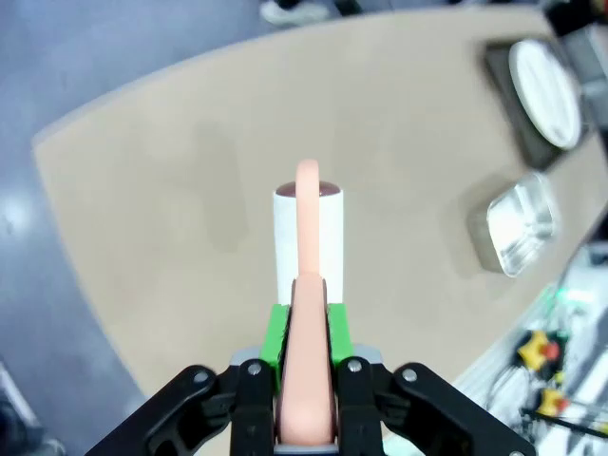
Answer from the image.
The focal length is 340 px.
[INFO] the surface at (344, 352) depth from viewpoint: 0.12 m.
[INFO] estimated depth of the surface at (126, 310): 0.36 m.
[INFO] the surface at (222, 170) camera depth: 0.40 m.
